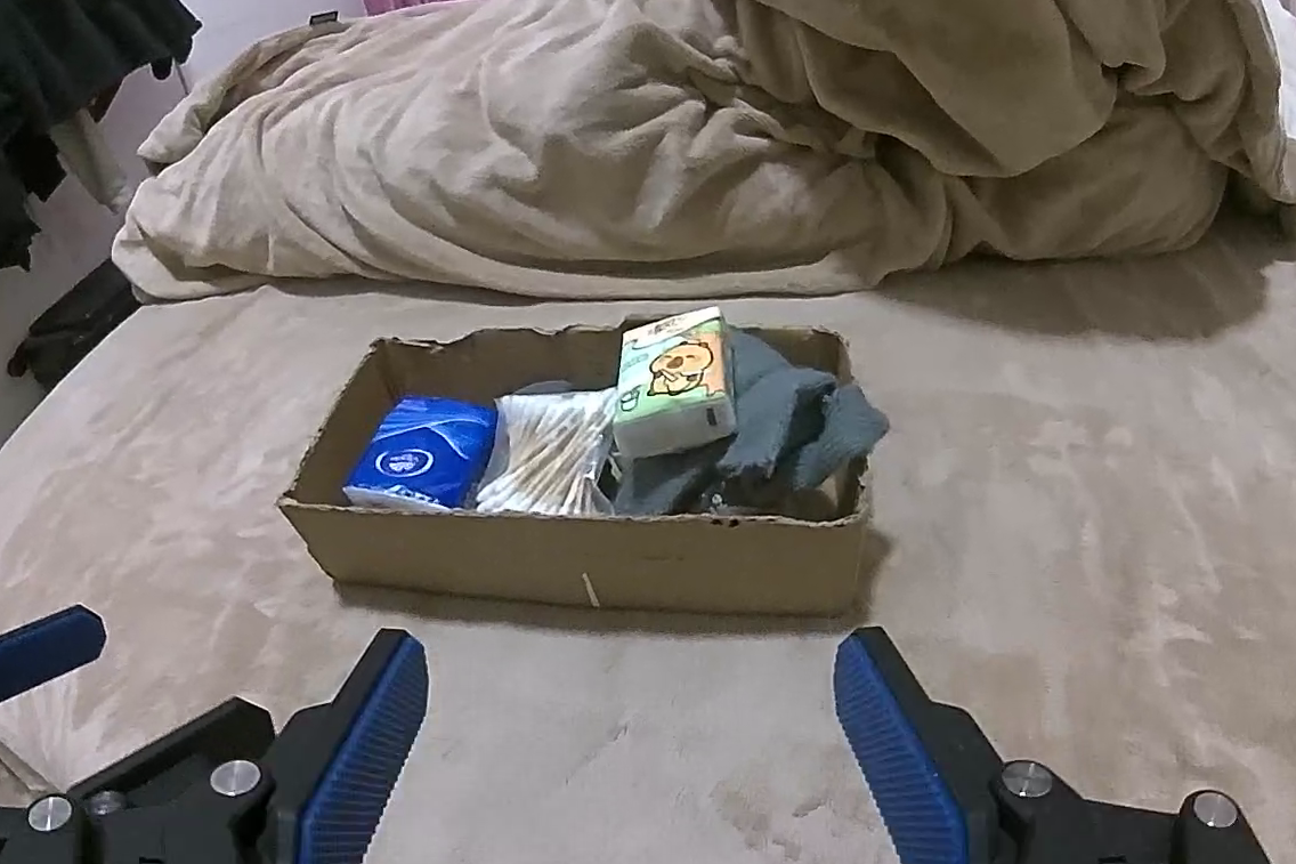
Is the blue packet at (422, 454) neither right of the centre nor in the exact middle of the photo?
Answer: Yes.
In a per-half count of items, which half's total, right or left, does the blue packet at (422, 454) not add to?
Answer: Right.
